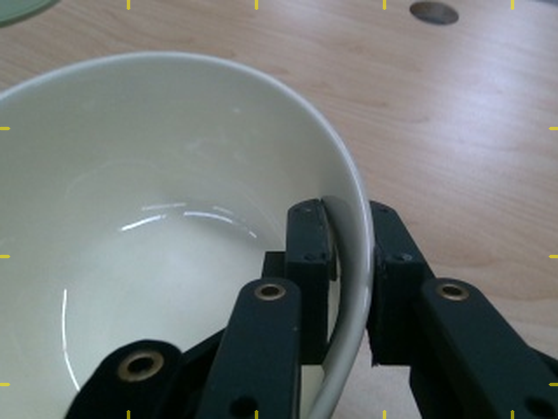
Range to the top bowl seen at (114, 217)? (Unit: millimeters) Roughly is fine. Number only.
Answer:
172
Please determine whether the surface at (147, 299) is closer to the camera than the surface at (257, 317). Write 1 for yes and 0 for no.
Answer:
0
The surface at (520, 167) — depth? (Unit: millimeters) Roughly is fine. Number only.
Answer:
248
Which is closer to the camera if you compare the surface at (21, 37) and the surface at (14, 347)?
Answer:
surface at (14, 347)
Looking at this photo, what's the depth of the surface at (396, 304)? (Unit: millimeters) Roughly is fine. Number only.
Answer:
74
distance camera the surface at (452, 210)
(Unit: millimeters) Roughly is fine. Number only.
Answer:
227
